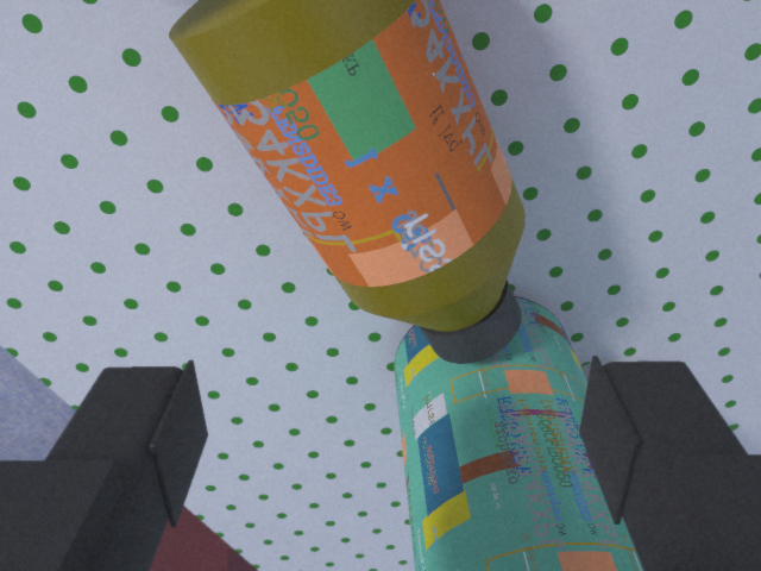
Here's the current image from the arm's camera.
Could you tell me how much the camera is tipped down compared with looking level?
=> 52°.
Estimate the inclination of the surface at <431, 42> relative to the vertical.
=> 35°.
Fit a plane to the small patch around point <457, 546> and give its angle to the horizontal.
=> 90°.
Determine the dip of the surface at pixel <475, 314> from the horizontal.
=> 34°.
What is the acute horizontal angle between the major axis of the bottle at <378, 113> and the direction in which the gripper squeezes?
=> 65°.
